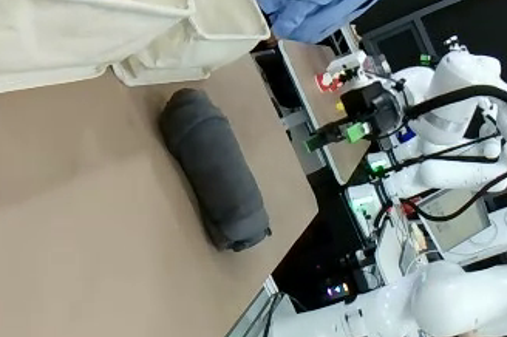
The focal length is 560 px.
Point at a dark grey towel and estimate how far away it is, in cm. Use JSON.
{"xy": [197, 130], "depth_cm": 65.5}
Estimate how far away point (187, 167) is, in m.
0.674
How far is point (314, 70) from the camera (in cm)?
231.0
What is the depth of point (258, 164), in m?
0.953
